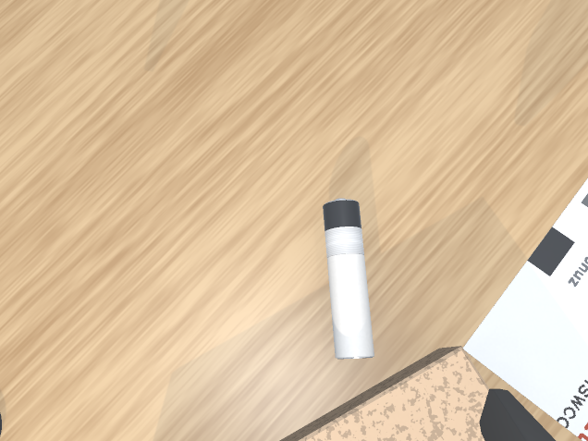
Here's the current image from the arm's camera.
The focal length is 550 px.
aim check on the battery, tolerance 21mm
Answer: no
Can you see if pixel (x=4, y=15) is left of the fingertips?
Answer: yes
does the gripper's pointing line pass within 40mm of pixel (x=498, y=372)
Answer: no
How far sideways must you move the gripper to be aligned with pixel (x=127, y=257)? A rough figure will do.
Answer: 31mm left
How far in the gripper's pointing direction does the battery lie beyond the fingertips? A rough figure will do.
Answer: 44mm
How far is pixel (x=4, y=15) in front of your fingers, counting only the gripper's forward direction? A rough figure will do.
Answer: 122mm
